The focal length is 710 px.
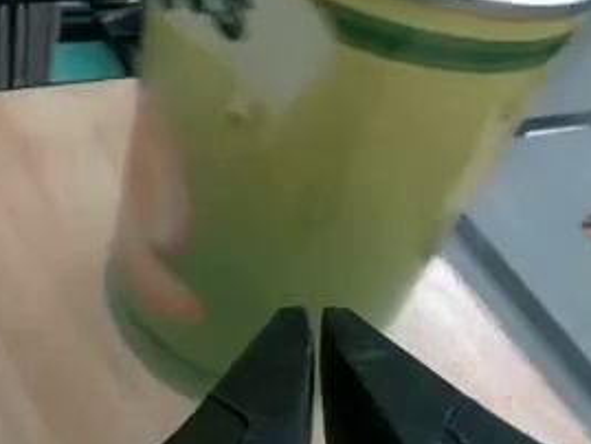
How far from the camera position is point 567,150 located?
7.098 ft

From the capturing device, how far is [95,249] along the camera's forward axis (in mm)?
168

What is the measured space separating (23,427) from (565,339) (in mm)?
1623

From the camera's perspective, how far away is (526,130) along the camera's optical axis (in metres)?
2.17

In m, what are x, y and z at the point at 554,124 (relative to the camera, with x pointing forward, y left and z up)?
(2.245, -0.801, 0.303)

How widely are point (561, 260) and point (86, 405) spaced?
5.905 feet

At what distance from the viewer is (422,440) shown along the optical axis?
6.6 centimetres

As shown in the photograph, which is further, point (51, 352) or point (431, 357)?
point (431, 357)

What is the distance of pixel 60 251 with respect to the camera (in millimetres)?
165

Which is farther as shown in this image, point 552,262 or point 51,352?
point 552,262

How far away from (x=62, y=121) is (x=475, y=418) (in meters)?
0.16

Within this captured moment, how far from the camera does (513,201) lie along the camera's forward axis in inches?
75.22

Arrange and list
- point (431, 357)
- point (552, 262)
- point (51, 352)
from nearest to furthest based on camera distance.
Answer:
point (51, 352), point (431, 357), point (552, 262)

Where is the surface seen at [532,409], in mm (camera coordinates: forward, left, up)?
(173, -57, -45)

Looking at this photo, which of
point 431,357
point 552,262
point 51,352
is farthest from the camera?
point 552,262

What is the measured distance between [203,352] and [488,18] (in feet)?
0.27

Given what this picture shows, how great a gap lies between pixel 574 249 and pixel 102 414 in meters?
1.86

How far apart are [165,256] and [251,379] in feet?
0.20

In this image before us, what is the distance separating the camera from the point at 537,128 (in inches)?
86.83

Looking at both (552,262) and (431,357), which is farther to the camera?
(552,262)

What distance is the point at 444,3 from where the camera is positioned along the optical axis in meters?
0.10

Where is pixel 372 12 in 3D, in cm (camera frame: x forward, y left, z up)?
(10.0, -1.1, 2.9)

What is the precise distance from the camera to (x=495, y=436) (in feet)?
0.22
